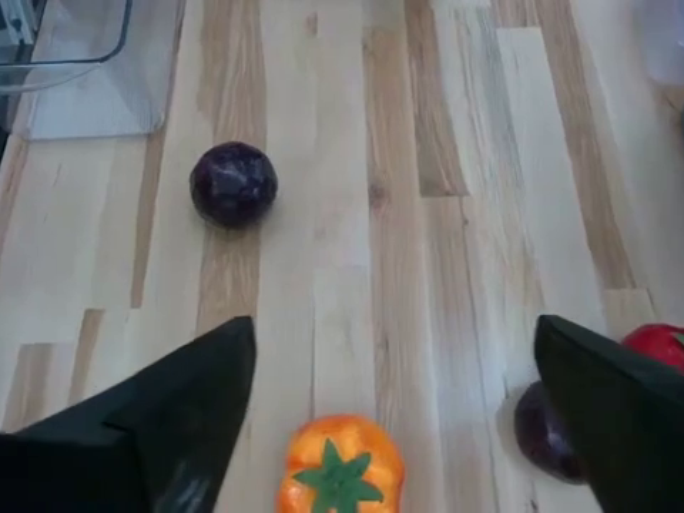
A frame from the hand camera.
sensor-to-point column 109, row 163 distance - 403 mm
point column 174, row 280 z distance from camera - 363 mm
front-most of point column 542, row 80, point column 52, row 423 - point column 52, row 423
